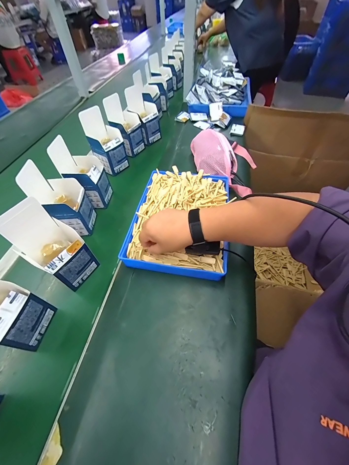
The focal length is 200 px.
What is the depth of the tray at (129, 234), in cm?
50.8
